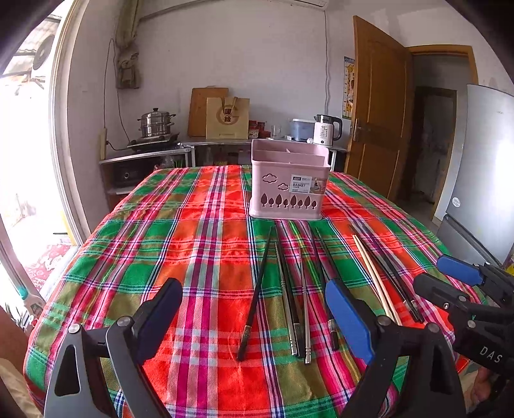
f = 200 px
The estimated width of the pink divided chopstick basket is 5.5 inches.
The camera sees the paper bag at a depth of 48.9 inches.
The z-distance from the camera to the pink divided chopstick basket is 13.3 inches.
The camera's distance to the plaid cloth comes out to 13.3 inches.
